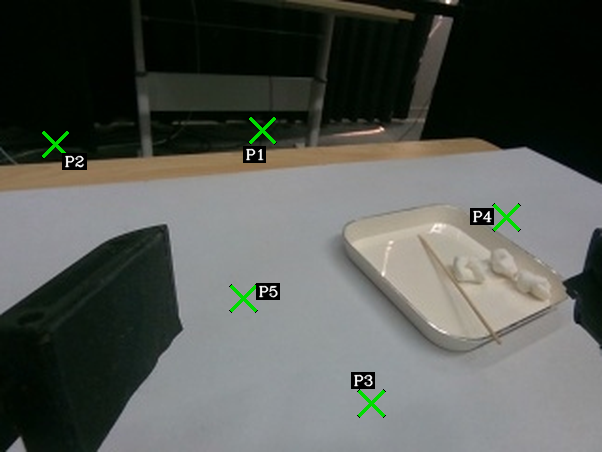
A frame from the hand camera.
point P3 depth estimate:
22.4 cm
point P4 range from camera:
43.8 cm
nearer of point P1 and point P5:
point P5
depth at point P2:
161.1 cm
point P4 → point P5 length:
31.6 cm
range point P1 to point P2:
92.8 cm
